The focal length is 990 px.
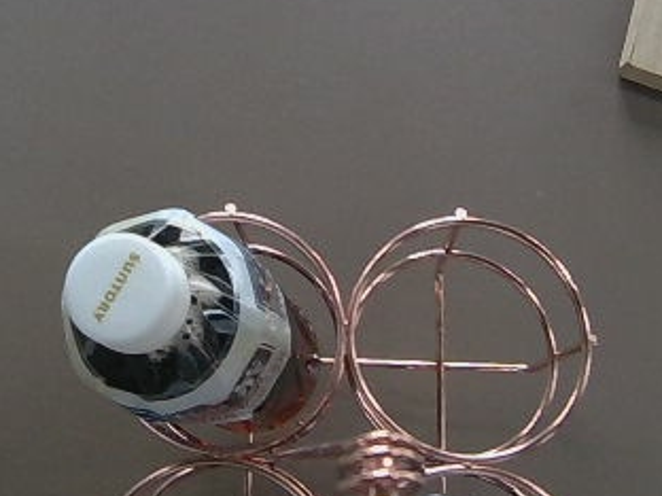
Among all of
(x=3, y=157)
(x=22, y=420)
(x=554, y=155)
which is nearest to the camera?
(x=22, y=420)

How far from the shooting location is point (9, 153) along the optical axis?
511 mm

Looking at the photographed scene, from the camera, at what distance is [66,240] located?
502mm

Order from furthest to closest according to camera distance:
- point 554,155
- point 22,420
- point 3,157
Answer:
1. point 554,155
2. point 3,157
3. point 22,420

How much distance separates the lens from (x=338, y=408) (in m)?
0.494

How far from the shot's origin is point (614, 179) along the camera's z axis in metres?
0.545

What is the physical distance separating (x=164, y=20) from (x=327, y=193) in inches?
5.32

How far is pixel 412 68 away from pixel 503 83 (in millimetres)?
52

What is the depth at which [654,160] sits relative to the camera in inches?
21.69

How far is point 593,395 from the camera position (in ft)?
1.677

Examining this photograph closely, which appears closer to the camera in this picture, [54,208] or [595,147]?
[54,208]

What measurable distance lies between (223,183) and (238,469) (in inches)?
5.77

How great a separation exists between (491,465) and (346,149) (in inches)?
7.04

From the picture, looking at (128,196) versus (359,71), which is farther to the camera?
(359,71)

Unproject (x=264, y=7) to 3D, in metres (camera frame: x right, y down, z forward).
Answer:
(-0.038, -0.136, 0.551)

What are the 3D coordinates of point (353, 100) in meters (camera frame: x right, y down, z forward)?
(0.012, -0.081, 0.541)

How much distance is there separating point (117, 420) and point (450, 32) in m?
0.280

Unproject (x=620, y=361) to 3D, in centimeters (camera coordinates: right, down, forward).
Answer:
(14.9, 5.8, 51.7)

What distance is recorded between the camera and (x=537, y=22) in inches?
22.31

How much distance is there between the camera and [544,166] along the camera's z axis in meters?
0.542

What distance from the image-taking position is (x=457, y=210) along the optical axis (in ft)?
1.735

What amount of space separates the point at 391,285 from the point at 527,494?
0.122 m

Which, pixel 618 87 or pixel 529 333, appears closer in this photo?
pixel 529 333
